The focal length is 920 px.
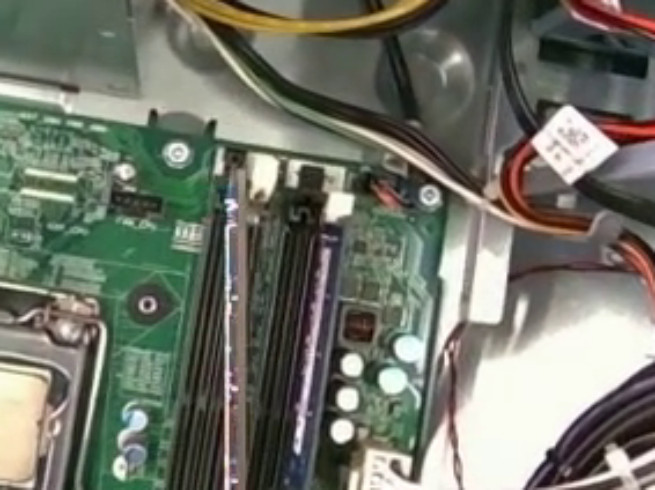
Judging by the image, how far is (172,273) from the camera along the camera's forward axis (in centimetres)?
25.6

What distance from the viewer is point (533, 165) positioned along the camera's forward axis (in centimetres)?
24.8

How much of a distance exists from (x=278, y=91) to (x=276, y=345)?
2.76 inches

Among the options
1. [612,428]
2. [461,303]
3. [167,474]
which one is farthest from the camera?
[461,303]

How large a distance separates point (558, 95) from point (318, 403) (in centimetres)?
12.2

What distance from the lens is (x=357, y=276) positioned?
0.871 ft

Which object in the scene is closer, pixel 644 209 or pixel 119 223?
pixel 644 209

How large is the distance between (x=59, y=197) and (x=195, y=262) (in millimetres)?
43

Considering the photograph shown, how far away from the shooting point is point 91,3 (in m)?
0.166

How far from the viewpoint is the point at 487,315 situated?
277 mm

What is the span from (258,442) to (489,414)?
2.96 inches

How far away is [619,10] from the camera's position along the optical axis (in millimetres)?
218

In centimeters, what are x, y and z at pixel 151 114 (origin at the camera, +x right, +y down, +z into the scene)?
(-5.2, -3.8, 26.4)

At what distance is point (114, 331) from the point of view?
253 millimetres

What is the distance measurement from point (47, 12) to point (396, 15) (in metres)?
0.087

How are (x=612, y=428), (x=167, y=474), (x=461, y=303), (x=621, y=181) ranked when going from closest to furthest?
1. (x=621, y=181)
2. (x=612, y=428)
3. (x=167, y=474)
4. (x=461, y=303)

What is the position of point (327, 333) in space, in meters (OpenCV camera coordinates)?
(-0.001, 0.022, 0.232)

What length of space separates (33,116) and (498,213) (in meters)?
0.132

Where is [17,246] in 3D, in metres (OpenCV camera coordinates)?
(-0.087, 0.001, 0.248)

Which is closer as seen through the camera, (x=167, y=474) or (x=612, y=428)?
(x=612, y=428)

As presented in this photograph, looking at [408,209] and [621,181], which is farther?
[408,209]

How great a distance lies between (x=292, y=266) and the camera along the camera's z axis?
0.256 meters

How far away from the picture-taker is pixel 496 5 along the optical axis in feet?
0.935
